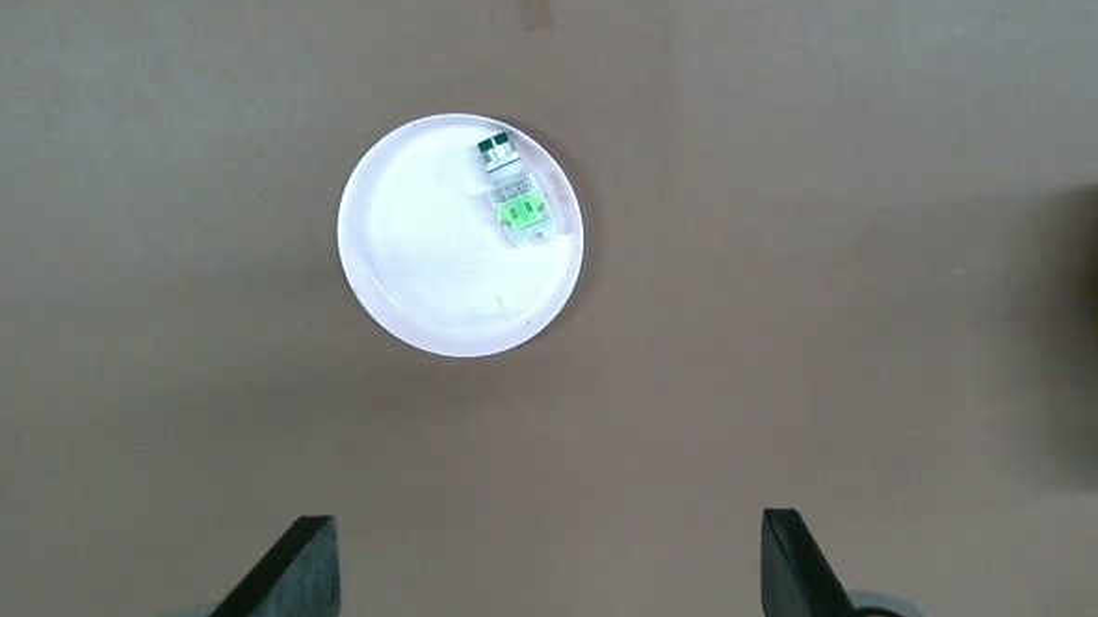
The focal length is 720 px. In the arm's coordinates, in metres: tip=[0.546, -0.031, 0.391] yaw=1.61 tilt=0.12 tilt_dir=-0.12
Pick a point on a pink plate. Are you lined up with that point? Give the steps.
Pink plate: pixel (426, 266)
Spot straight below the gripper: (596, 232)
Gap right in the image: about -0.132 m
Gap up in the image: about -0.024 m
Image right, in the arm's axes = (cos(yaw), sin(yaw)) = (cos(1.61), sin(1.61)) = (-0.039, 0.999)
Image up, in the arm's axes = (-sin(yaw), cos(yaw)) = (-0.999, -0.039)
Move = gap right * image right + gap up * image up = -0.132 * (-0.039, 0.999) + (-0.024) * (-0.999, -0.039) = (0.029, -0.131) m
Goal = tip + move = (0.546, -0.031) + (0.029, -0.131) = (0.575, -0.162) m
Length of the move = sqrt(0.029^2 + (-0.131)^2) = 0.134 m
Lined up (within 0.02 m)? 0.134 >= 0.02, so no
